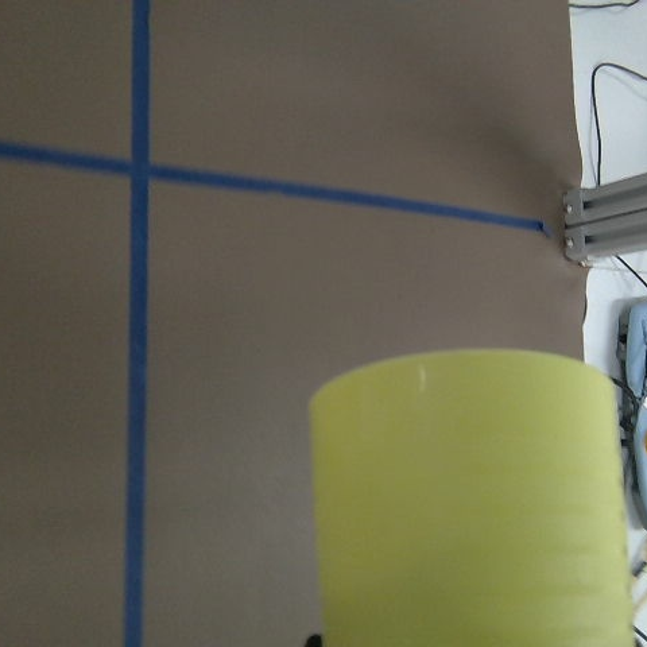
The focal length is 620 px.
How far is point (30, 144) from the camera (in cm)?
33.5
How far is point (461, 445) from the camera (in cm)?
11.0
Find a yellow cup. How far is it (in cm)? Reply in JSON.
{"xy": [472, 519], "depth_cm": 10.9}
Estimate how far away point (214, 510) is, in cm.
38.1
